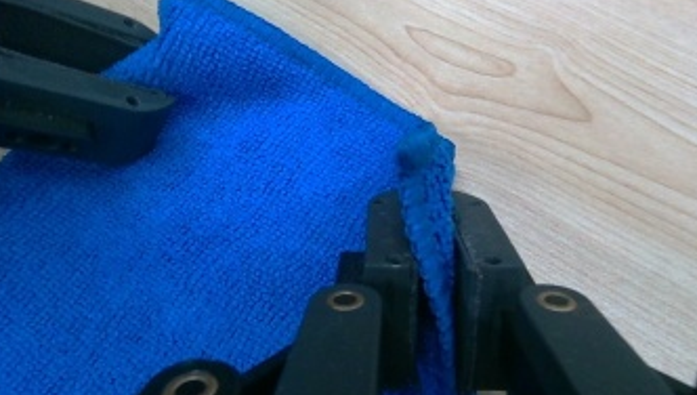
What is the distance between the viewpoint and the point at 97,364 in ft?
0.311

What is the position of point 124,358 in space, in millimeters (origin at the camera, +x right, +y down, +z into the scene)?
(-45, 32, 95)

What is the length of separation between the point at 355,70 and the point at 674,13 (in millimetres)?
99

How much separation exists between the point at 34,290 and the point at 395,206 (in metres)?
0.079

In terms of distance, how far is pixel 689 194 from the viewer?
10.9 centimetres

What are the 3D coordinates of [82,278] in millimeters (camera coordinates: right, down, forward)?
(-57, 17, 103)

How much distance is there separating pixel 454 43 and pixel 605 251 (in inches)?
2.94

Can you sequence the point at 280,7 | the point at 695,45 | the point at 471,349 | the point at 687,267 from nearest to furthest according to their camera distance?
the point at 471,349
the point at 687,267
the point at 695,45
the point at 280,7

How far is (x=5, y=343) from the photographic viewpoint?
98mm

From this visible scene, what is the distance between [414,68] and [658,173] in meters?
0.073

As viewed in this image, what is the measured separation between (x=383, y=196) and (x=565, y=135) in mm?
59

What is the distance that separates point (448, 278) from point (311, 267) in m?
0.031

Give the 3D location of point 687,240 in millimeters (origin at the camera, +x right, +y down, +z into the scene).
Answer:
(83, 11, 104)

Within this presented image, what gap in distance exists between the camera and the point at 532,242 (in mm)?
110

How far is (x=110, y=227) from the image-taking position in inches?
4.20

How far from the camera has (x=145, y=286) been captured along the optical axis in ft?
0.331

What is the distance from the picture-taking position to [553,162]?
4.64 inches

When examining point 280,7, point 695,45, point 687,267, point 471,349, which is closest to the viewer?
point 471,349

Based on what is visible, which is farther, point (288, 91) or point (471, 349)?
point (288, 91)

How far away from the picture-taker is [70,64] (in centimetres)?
11.5

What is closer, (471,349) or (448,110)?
(471,349)

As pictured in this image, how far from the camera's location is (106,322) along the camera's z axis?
9.8 cm
